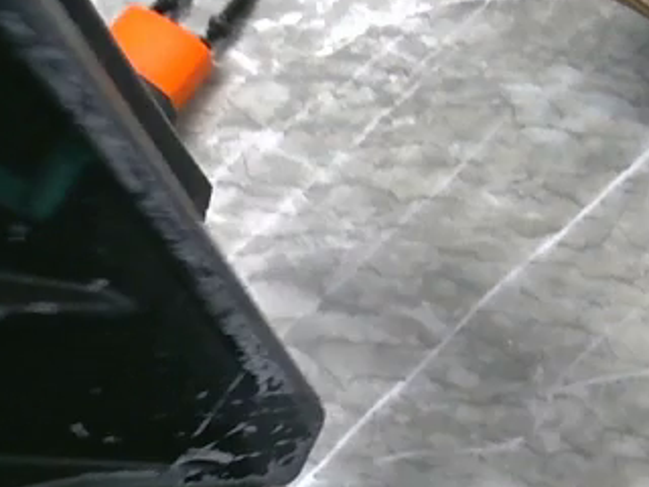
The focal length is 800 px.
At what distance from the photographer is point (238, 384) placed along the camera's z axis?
3.37 inches

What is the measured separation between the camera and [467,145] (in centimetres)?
29.5

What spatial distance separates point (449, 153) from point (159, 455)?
0.223 metres

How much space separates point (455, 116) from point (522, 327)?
0.263 feet

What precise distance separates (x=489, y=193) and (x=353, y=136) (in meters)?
0.053

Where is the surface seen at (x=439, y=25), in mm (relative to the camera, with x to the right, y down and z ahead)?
(41, -80, 313)

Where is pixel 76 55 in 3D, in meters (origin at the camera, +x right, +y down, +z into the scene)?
(-0.019, -0.015, 0.061)

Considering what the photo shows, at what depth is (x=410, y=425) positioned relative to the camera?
26.2 centimetres

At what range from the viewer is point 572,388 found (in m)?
0.261

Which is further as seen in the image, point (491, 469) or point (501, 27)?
point (501, 27)

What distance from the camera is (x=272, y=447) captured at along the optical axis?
0.093 meters

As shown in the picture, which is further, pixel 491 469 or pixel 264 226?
pixel 264 226

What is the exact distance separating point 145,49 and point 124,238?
0.798 ft

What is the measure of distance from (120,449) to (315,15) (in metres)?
0.262

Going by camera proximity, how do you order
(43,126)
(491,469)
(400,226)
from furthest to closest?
(400,226), (491,469), (43,126)

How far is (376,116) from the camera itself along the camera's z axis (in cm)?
30.3

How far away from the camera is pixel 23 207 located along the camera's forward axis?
0.217 ft

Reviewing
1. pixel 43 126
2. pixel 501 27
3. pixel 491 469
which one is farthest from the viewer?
pixel 501 27

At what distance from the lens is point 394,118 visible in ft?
0.989

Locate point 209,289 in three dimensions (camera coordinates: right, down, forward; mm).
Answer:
(-11, 5, 78)

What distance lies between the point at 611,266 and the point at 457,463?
3.21 inches

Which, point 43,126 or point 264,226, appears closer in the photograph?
point 43,126

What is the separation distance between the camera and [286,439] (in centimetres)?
9.4
